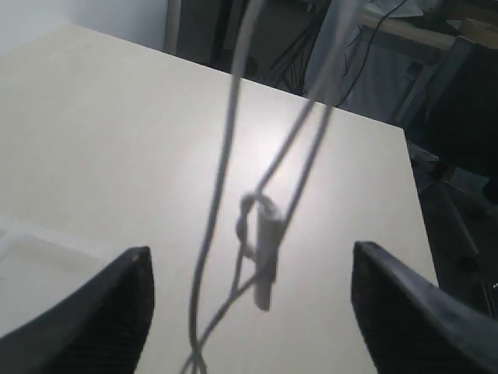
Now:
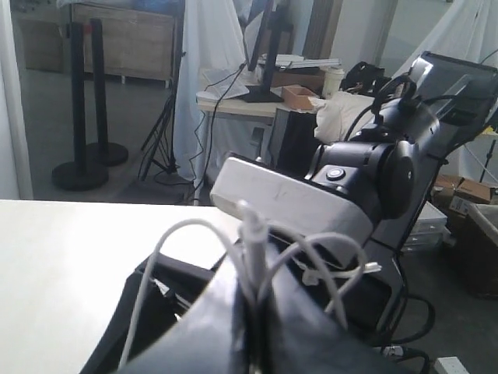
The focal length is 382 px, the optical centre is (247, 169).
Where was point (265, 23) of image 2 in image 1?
out of view
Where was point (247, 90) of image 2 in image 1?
[420, 13]
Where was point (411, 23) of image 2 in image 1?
out of view
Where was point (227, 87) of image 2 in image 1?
[396, 6]
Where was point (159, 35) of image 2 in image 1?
out of view
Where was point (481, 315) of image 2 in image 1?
out of view
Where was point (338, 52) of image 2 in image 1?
out of view
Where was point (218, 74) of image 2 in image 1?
out of view
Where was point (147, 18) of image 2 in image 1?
out of view
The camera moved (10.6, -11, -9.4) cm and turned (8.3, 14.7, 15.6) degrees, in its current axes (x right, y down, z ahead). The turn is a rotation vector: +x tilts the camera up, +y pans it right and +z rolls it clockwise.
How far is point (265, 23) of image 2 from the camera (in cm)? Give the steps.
Same point in image 1: out of view, so can't triangulate
Depth by eye ≈ 173.4 cm
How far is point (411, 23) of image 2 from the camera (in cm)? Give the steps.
Same point in image 1: out of view, so can't triangulate
Depth by eye ≈ 355.5 cm
